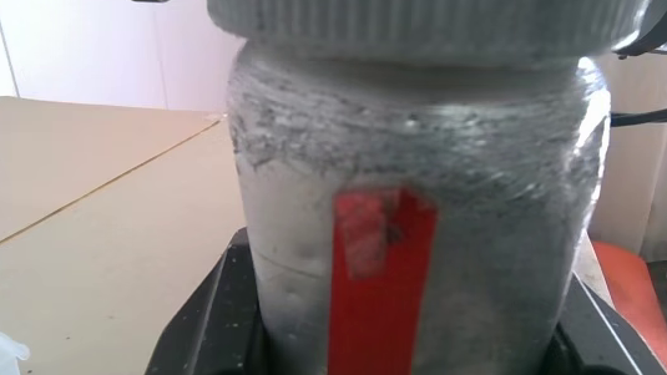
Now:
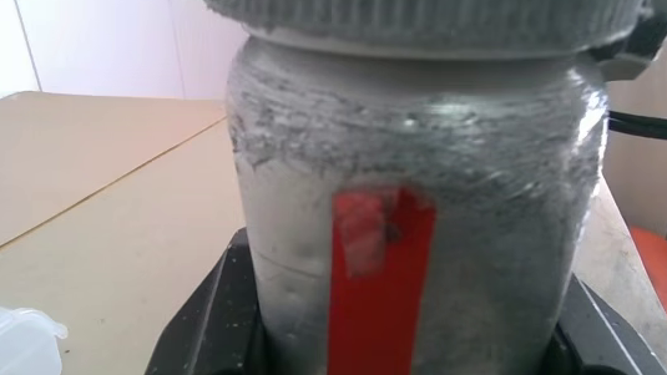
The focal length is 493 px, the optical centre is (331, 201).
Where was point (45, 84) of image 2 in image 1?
[23, 89]
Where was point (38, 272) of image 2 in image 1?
[4, 287]
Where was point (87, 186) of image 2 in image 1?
[60, 197]
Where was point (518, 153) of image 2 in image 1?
moved
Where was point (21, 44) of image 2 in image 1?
out of view
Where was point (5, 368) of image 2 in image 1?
out of view
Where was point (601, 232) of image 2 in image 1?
hidden
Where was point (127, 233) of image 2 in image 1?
[99, 248]
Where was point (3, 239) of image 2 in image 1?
out of view
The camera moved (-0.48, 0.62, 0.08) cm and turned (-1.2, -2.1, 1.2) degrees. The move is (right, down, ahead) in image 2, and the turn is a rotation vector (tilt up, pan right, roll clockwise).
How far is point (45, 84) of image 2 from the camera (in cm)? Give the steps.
In image 1: (23, 89)
Lens distortion: small
Corrected for the turn = (23, 89) rotated by (1.2, 2.1, -1.2) degrees = (44, 87)
Parallax in y = 87 − 84 = 3 px, too small to triangulate
Depth ≈ 83.6 cm
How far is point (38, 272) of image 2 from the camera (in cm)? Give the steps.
In image 1: (4, 287)
Lens distortion: too large to triangulate
Depth ≈ 30.1 cm
